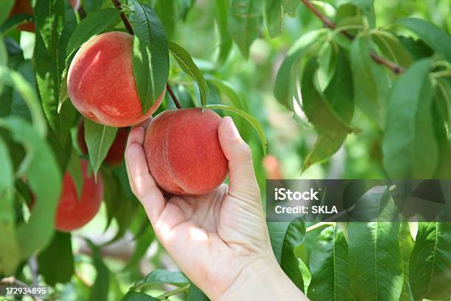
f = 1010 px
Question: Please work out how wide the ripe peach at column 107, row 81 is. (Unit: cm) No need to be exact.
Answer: 8 centimetres

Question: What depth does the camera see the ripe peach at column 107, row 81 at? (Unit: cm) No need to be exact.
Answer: 84 centimetres

